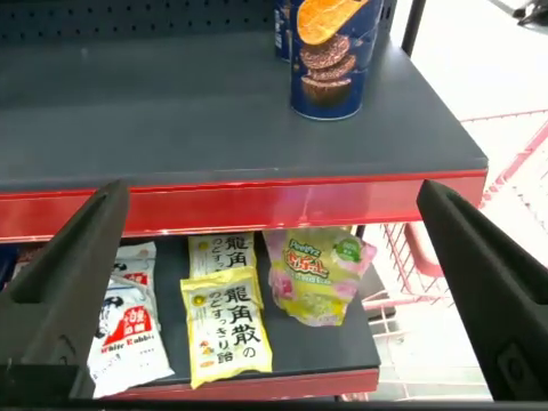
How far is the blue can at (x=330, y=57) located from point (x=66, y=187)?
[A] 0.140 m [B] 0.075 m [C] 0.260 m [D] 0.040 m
C
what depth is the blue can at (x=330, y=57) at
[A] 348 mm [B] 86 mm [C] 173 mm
A
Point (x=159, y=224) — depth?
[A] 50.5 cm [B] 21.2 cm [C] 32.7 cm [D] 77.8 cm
C
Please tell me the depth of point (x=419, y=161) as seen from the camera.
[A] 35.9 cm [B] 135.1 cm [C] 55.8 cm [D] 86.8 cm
A
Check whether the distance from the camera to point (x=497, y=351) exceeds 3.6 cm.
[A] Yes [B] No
A
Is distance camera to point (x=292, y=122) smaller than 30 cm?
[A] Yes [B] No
B
